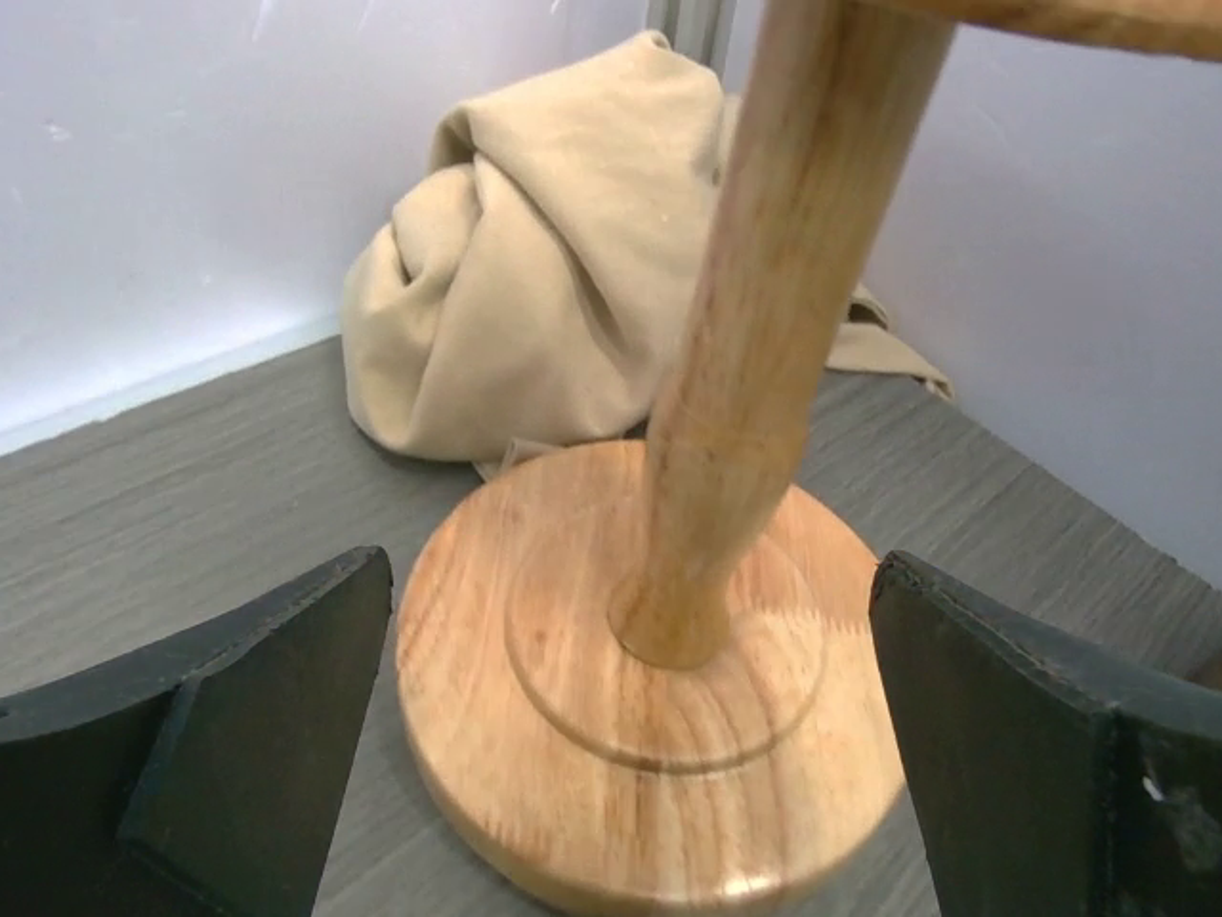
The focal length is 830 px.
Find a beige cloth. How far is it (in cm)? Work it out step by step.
Location: (522, 277)
Edges: (476, 462), (573, 65)
Apparent size = sqrt((573 - 476)**2 + (462 - 65)**2) = 409 px
Actual size ~ 15.2 cm
Distance = focal length * actual size / apparent size = 830 * 15.2 / 409 = 30.8 cm
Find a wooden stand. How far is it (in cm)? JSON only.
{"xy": [646, 715], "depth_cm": 21.5}
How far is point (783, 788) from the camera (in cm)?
21.0
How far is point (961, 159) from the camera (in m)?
0.347
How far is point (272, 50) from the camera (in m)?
0.293
